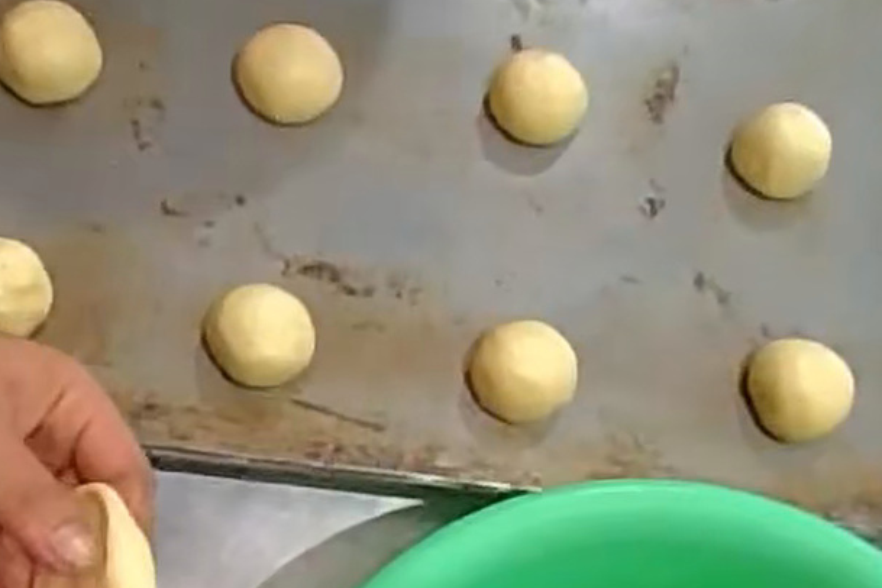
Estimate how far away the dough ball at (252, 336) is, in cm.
52.3
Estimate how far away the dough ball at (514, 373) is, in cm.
52.7
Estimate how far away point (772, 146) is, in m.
0.551
